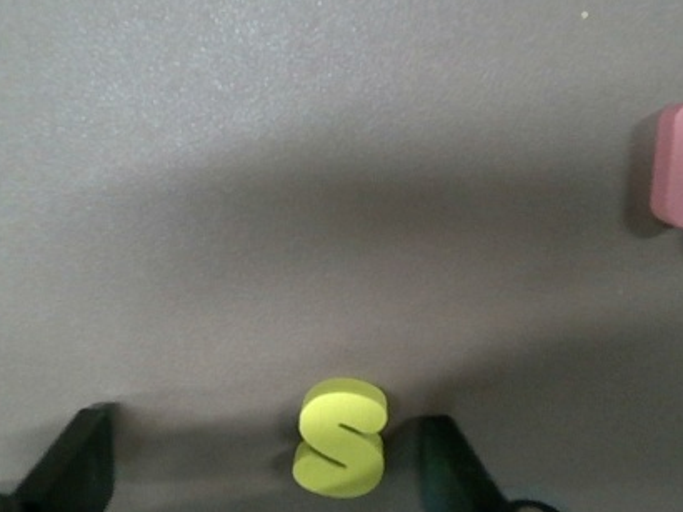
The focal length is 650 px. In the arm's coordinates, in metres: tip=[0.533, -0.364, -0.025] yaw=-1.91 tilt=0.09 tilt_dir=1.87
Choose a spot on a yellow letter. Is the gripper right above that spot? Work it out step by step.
Yellow letter: pixel (343, 409)
Spot straight below the gripper: (266, 431)
Gap right in the picture ~ 0.020 m
Gap up in the picture ~ 0.016 m
Picture right, in the arm's axes = (cos(yaw), sin(yaw)) = (cos(-1.91), sin(-1.91)) = (-0.333, -0.943)
Picture up, in the arm's axes = (-sin(yaw), cos(yaw)) = (0.943, -0.333)
Move = gap right * picture right + gap up * picture up = 0.020 * (-0.333, -0.943) + 0.016 * (0.943, -0.333) = (0.008, -0.024) m
New position = tip + move = (0.533, -0.364) + (0.008, -0.024) = (0.541, -0.388) m
Length of the move = sqrt(0.008**2 + (-0.024)**2) = 0.025 m
Lined up (within 0.02 m)? 0.025 >= 0.02, so no
